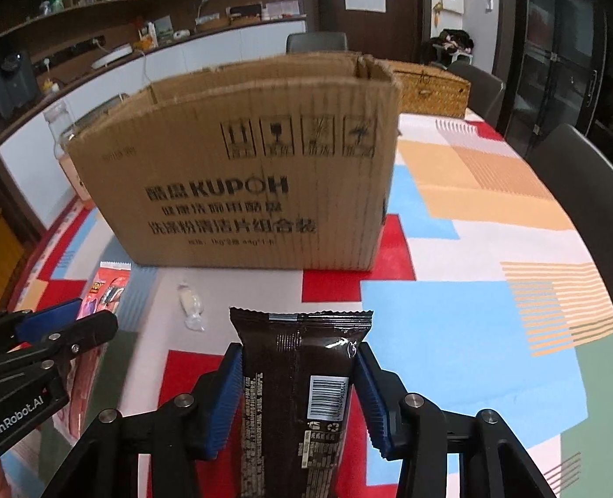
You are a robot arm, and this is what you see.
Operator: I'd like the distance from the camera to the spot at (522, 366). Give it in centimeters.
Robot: About 15.2 centimeters.
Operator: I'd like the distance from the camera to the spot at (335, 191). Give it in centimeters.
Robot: About 16.0 centimeters.
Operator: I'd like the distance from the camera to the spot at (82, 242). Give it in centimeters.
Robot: About 28.6 centimeters.
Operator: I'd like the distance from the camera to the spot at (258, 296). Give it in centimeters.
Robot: About 21.4 centimeters.
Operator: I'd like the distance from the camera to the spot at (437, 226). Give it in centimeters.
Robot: About 25.7 centimeters.
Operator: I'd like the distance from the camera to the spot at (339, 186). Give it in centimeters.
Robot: About 15.7 centimeters.
